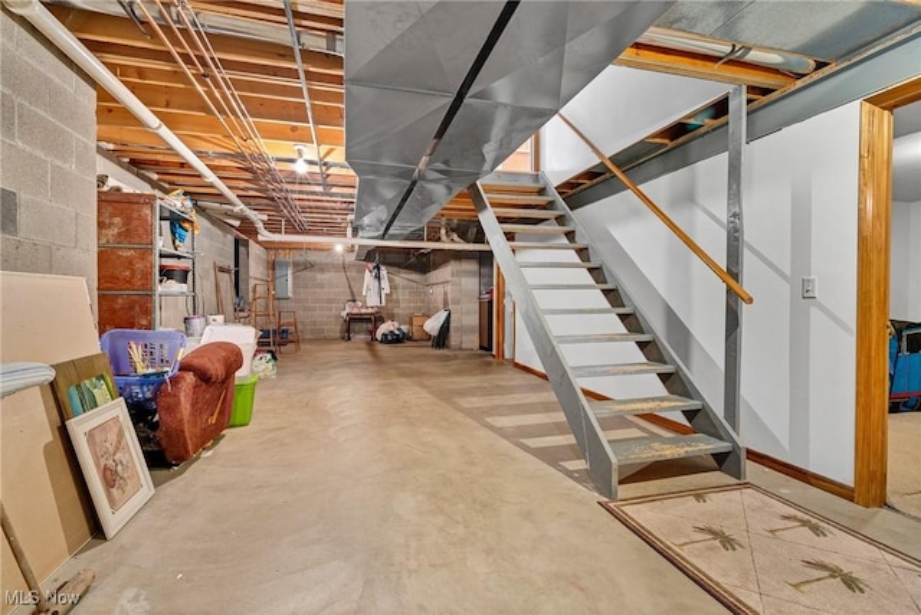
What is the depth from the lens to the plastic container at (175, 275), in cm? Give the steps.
Edges: (159, 269), (191, 272)
Real size parallel to the image plane ≈ 31.3 cm
Size in pixels = sqrt((191 - 159)^2 + (272 - 269)^2) = 32 px
Focal length ≈ 400 px
Depth = focal length * real size / size in pixels = 400 * 31.3 / 32 = 391.2 cm
